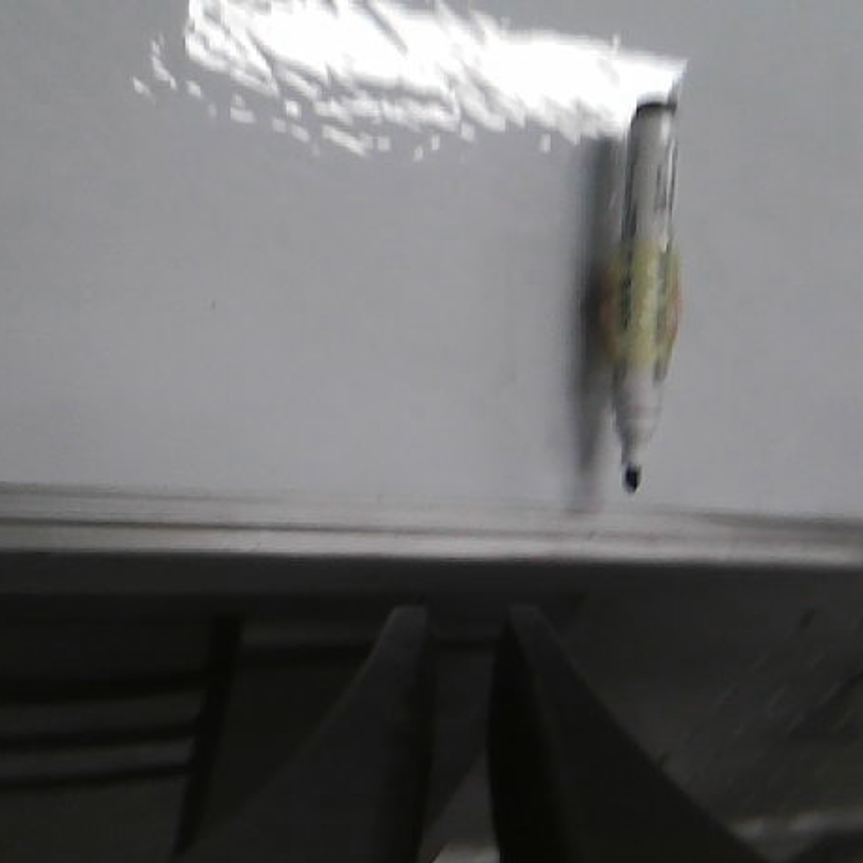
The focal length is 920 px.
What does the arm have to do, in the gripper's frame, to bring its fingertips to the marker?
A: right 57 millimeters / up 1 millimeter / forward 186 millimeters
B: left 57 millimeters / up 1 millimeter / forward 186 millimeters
A

